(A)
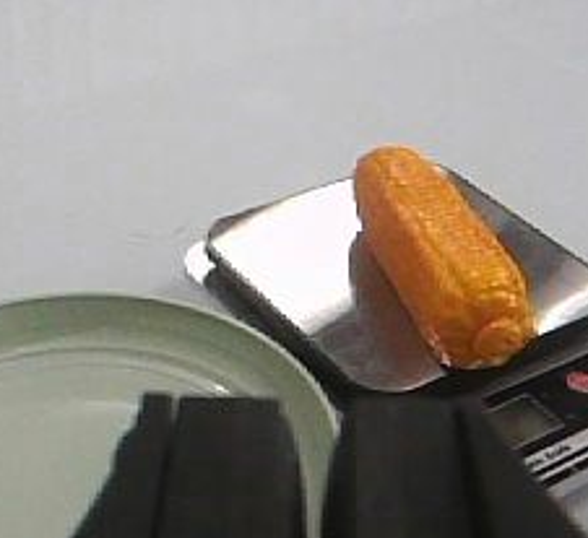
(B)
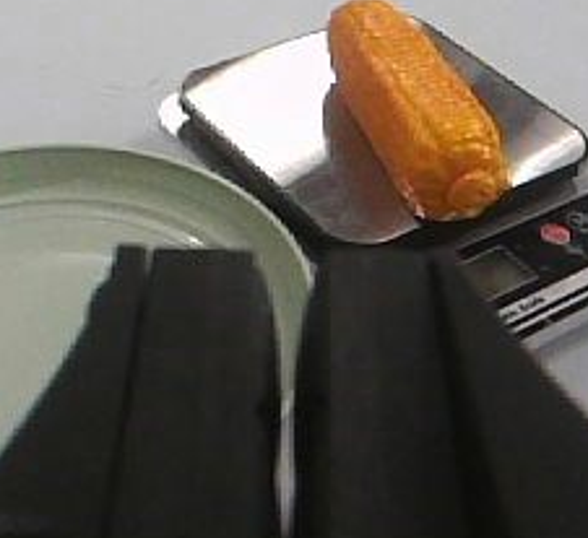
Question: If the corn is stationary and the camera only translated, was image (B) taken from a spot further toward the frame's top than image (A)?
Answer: no

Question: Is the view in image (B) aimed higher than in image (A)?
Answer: no

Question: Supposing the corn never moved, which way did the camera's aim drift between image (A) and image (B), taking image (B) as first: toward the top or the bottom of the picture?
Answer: the top

